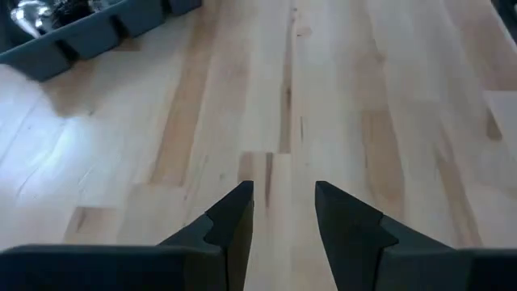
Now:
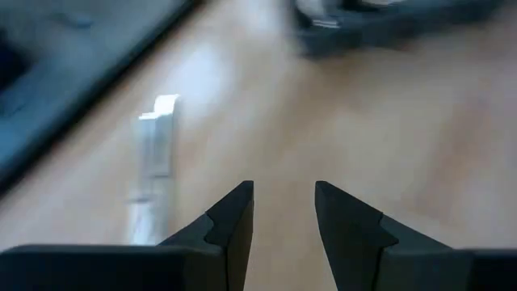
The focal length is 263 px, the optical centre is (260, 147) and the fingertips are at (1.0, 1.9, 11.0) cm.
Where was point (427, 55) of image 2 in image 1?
[147, 49]
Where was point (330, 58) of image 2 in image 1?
[60, 74]
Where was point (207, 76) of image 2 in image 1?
out of view
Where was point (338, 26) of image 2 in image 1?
[43, 35]
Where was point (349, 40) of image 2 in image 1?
[64, 51]
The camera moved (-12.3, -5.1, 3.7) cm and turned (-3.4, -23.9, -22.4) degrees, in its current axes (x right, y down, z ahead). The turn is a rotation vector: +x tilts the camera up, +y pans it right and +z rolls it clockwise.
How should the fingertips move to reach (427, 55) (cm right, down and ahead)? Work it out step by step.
Match in image 1: (147, 49)
Lens distortion: small
Corrected for the turn = (147, 49) rotated by (3.4, 23.9, 22.4) degrees = (305, 23)
Disparity in x = 305 - 427 = -122 px
Pixels from centre = 305 - 260 = 45 px
Depth = (focal length · move right - pixels from centre · move ahead) / disparity = (263 · (-12.3) - 45 · 3.7) / (-122) = (-3234.9 - 166.5) / (-122) = -3401.4 / (-122) = 27.9 cm
Right of the camera ≈ 18.0 cm
Down from the camera ≈ -10.0 cm
From the fingertips = (right, down, depth) - fingertips = (18.0, -10.0, 27.9) - (1.0, 1.9, 11.0) = (17.0, -11.9, 16.9) cm
Between the fingers? no
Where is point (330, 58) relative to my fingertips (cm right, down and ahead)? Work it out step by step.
Match in image 1: (60, 74)
Lens distortion: small
Corrected for the turn = (60, 74) rotated by (3.4, 23.9, 22.4) degrees = (230, 29)
Disparity in x = 230 - 330 = -100 px
Pixels from centre = 230 - 260 = -30 px
Depth = (focal length · move right - pixels from centre · move ahead) / disparity = (263 · (-12.3) - (-30) · 3.7) / (-100) = (-3234.9 - (-111)) / (-100) = -3123.9 / (-100) = 31.2 cm
Right of the camera ≈ 8.4 cm
Down from the camera ≈ -10.7 cm
From the fingertips = (right, down, depth) - fingertips = (8.4, -10.7, 31.2) - (1.0, 1.9, 11.0) = (7.4, -12.6, 20.2) cm
Between the fingers? no
